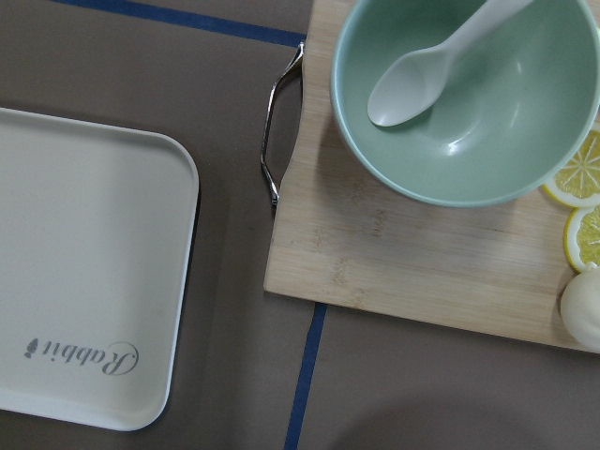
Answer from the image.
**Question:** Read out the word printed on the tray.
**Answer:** Rabbit

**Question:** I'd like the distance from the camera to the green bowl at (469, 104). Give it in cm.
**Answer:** 27.4

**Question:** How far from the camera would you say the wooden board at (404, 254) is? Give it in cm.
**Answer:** 30.1

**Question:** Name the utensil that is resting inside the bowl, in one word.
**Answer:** spoon

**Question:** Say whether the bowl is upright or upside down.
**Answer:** upright

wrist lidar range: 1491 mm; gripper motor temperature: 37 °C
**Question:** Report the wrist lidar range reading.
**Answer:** 1491 mm

